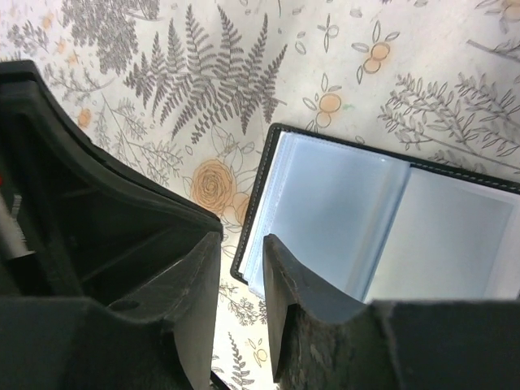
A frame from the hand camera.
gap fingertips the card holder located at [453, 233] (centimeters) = 10
